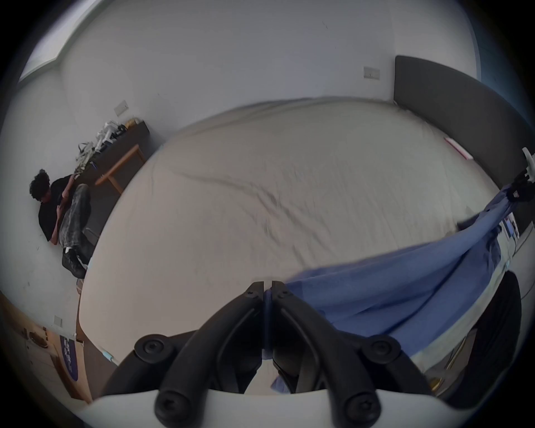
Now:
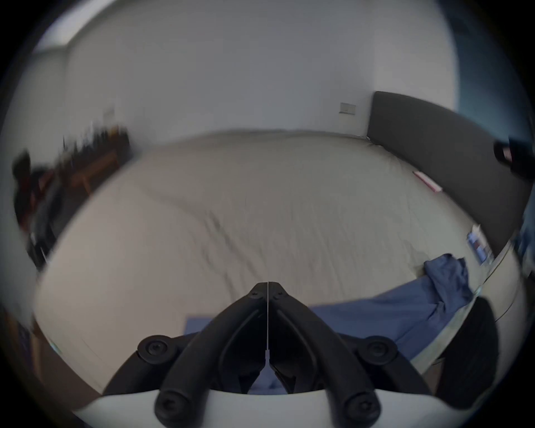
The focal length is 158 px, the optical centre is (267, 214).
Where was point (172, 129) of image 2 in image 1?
[193, 112]
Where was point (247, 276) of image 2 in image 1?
[316, 248]
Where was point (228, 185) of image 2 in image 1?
[272, 159]
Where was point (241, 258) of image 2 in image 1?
[306, 230]
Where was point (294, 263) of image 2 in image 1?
[356, 231]
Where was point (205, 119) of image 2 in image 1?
[226, 97]
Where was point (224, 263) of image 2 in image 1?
[290, 237]
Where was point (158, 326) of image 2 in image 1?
hidden
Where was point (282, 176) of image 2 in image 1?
[324, 145]
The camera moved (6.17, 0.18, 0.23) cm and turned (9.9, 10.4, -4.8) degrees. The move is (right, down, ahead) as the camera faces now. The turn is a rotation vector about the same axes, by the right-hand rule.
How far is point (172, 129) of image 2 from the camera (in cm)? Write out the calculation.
In image 1: (193, 112)
Lens distortion: too large to triangulate
Depth by eye ≈ 103.5 cm
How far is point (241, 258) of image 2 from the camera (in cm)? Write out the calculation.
In image 1: (306, 230)
Lens distortion: small
Corrected for the turn = (306, 230) rotated by (-9.9, -10.4, 4.8) degrees = (275, 260)
Shift in x = 275 - 241 = 34 px
Pixels from centre = 275 - 267 = 8 px
Depth = (focal length * move right - pixels from centre * move ahead) / shift = (158 * 6.17 - 8 * 0.23) / 34 = (974.86 - 1.84) / 34 = 973.02 / 34 = 28.6 cm
